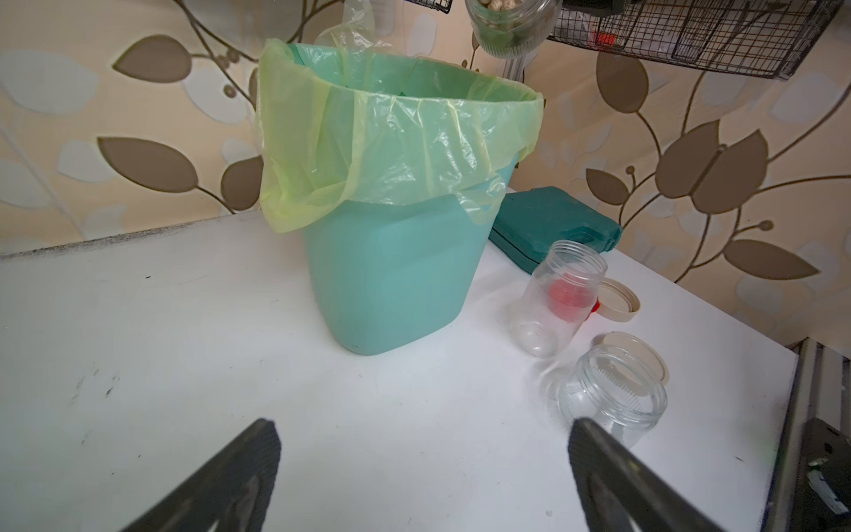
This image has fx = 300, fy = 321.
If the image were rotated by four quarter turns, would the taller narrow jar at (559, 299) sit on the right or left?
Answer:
Right
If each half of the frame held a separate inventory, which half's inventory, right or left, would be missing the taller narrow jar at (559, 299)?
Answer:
Left
